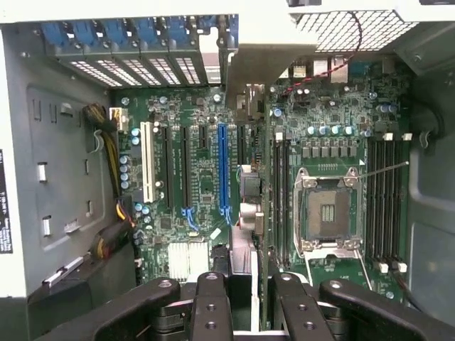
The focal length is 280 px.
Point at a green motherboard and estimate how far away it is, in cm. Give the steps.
Location: (202, 178)
Edges: (121, 173), (406, 181)
Size in pixels = √((406 - 121)² + (181 - 173)²) = 285 px
Physical size ≈ 31.5 cm
Distance from the camera = focal length · physical size / size in pixels = 280 · 31.5 / 285 = 30.9 cm
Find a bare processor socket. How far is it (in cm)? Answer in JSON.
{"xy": [327, 214], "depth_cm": 31.3}
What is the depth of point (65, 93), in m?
0.22
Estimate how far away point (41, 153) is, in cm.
19.2
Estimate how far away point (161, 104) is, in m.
0.30
